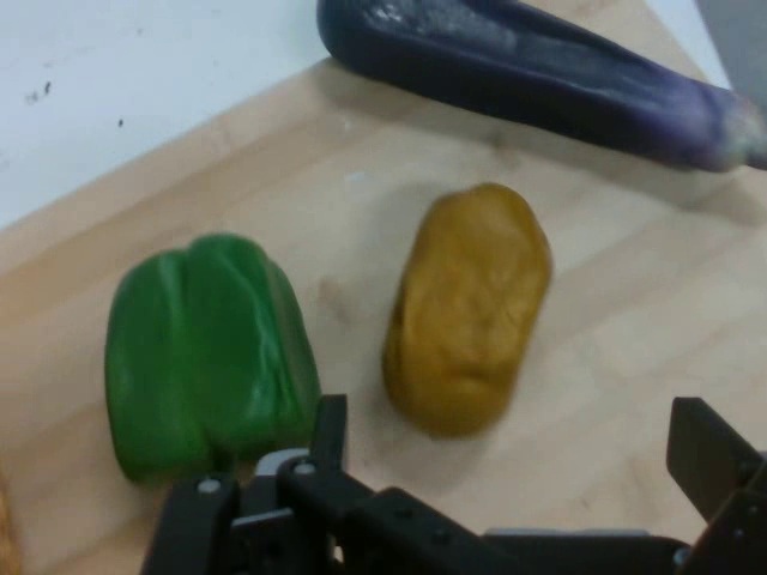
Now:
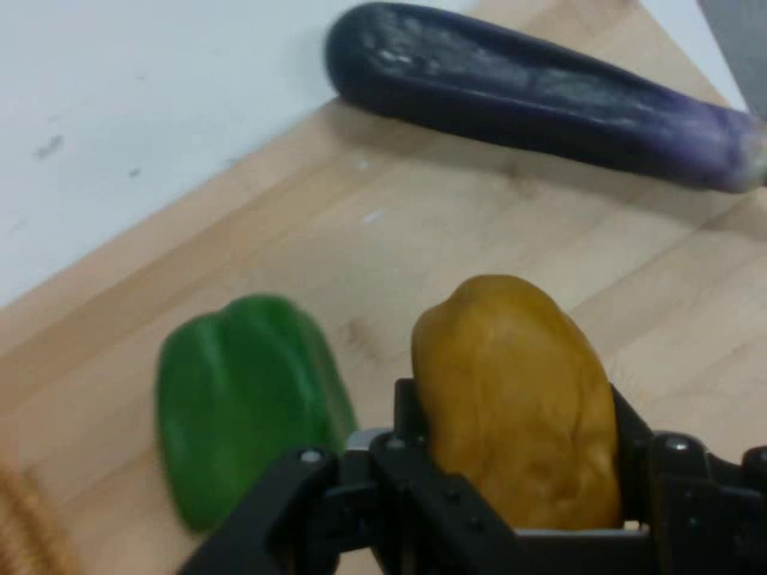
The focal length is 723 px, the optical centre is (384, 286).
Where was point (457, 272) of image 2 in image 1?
hidden
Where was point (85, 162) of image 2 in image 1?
[70, 107]
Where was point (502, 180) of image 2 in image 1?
[486, 149]
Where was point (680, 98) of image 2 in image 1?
[665, 73]
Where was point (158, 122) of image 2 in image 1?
[146, 73]
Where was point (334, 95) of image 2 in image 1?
[325, 56]
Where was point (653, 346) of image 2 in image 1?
[628, 323]
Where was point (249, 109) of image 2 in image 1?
[238, 66]
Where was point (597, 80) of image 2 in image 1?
[585, 49]
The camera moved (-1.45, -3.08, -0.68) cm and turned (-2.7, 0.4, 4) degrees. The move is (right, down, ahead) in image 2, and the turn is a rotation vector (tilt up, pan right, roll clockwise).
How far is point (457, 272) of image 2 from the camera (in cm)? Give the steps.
Same point in image 1: hidden, so can't triangulate
Depth by eye ~ 31.4 cm
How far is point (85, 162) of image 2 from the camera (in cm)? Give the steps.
Same point in image 1: (70, 107)
Lens distortion: small
Corrected for the turn = (70, 107) rotated by (2.7, -0.4, -4) degrees = (47, 93)
Disparity in y = 93 - 162 = -69 px
Pixels from centre = 93 - 286 = -193 px
Depth = (focal length * move down - pixels from centre * move ahead) / disparity = (723 * (-3.08) - (-193) * (-0.68)) / (-69) = (-2226.84 - 131.24) / (-69) = -2358.08 / (-69) = 34.2 cm
